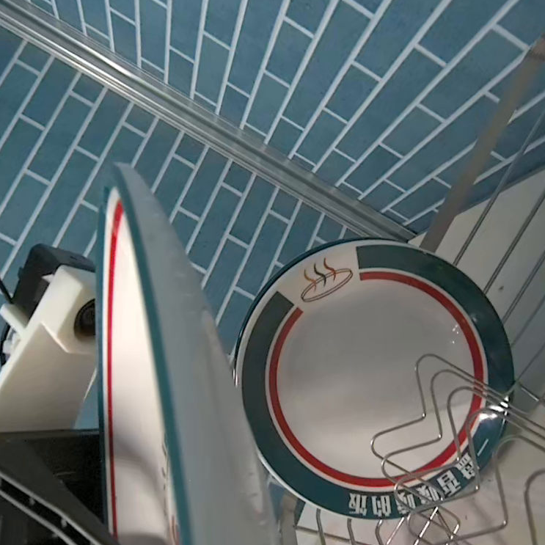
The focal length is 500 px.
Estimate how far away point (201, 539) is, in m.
0.065
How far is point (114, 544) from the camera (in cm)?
15.4
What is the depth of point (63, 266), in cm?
19.7
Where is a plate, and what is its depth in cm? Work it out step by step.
Position in the image: (357, 304)
Endpoints: (331, 245), (421, 505)
Size in the image = √((421 - 331)² + (505 - 245)²) = 275 px
Real size ≈ 18.2 cm
Depth = focal length · real size / size in the image = 500 · 18.2 / 275 = 33.1 cm
